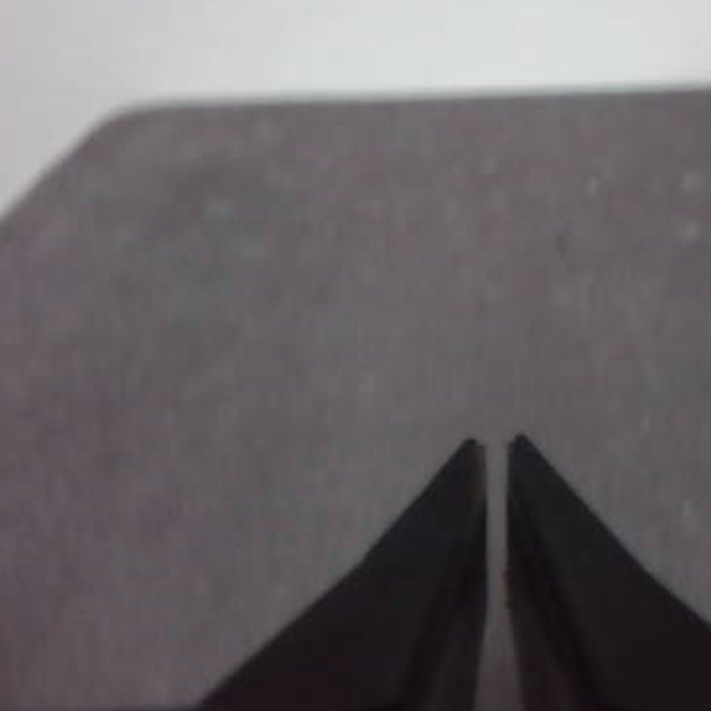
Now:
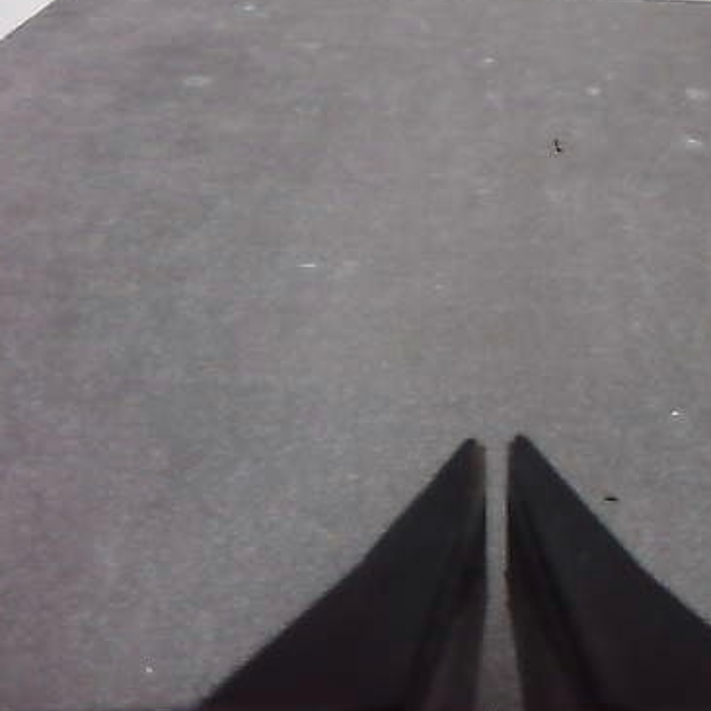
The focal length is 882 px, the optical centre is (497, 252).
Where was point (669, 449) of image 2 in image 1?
[682, 545]
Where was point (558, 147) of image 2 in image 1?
[561, 246]
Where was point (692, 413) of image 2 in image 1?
[704, 508]
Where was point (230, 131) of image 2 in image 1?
[252, 255]
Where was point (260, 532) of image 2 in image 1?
hidden
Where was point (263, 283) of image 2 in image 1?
[290, 405]
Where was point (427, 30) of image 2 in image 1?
[432, 138]
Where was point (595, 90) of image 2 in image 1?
[594, 186]
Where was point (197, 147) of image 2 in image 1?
[222, 273]
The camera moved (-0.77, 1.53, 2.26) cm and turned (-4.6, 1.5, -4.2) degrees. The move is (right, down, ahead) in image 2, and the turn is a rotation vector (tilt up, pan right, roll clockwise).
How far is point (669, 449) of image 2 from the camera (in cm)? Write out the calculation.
Match in image 1: (682, 545)
Lens distortion: small
Corrected for the turn = (682, 545) rotated by (4.6, -1.5, 4.2) degrees = (635, 479)
Parallax in x = 635 - 669 = -34 px
Pixels from centre = 635 - 497 = 138 px
Depth = (focal length * move right - pixels from centre * move ahead) / parallax = (882 * (-0.77) - 138 * 2.26) / (-34) = (-679.14 - 311.88) / (-34) = -991.02 / (-34) = 29.1 cm
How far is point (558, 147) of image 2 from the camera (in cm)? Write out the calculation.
Match in image 1: (561, 246)
Lens distortion: small
Corrected for the turn = (561, 246) rotated by (4.6, -1.5, 4.2) degrees = (541, 179)
Parallax in y = 179 - 147 = 32 px
Pixels from centre = 179 - 252 = -73 px
Depth = (focal length * move down - pixels from centre * move ahead) / parallax = (882 * 1.53 - (-73) * 2.26) / 32 = (1349.46 - (-164.98)) / 32 = 1514.44 / 32 = 47.3 cm
